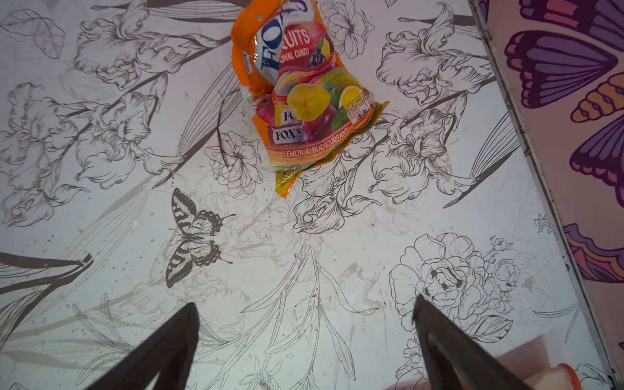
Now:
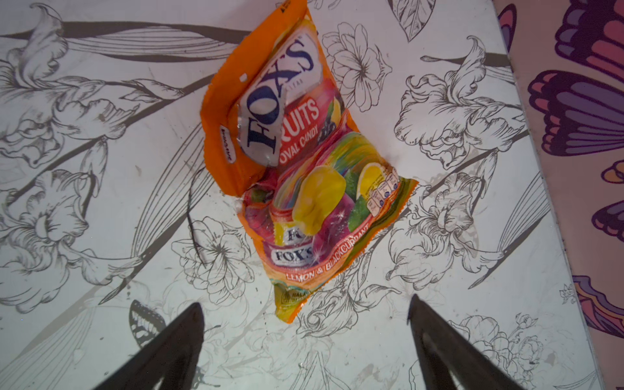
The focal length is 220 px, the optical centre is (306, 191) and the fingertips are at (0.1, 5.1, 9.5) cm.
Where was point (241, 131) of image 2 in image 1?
[257, 56]
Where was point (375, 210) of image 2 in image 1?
[353, 119]
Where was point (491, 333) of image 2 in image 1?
[466, 251]
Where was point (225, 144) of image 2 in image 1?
[245, 63]
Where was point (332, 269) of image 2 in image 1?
[317, 154]
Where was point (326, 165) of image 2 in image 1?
[317, 84]
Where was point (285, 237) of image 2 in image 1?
[282, 117]
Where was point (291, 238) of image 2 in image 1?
[286, 119]
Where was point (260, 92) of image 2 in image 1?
[270, 24]
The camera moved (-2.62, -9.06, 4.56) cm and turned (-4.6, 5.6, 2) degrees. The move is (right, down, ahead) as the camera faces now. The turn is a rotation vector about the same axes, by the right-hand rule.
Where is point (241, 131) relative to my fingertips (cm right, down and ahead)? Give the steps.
Same point in image 1: (257, 56)
Lens distortion: small, but non-square pixels can throw off triangulation
Depth by eye ≈ 12.8 cm
Right of the camera ≈ -3.8 cm
Down from the camera ≈ -3.3 cm
Offset = (right, down, depth) - fingertips = (-3.8, -3.3, 12.8) - (0.1, 5.1, 9.5) = (-3.9, -8.4, 3.3) cm
Between the fingers? no
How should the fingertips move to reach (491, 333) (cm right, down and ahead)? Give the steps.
Same point in image 1: (466, 251)
Lens distortion: small
Corrected for the turn = (466, 251) rotated by (4.6, -5.6, -2) degrees = (434, 225)
Parallax in y = 225 - 333 = -108 px
Pixels from centre = 225 - 191 = 34 px
Depth = (focal length * move down - pixels from centre * move ahead) / parallax = (220 * (-9.06) - 34 * 4.56) / (-108) = (-1993.2 - 155.04) / (-108) = -2148.24 / (-108) = 19.9 cm
Right of the camera ≈ 16.8 cm
Down from the camera ≈ 12.1 cm
Offset = (right, down, depth) - fingertips = (16.8, 12.1, 19.9) - (0.1, 5.1, 9.5) = (16.7, 7.0, 10.4) cm
Between the fingers? no
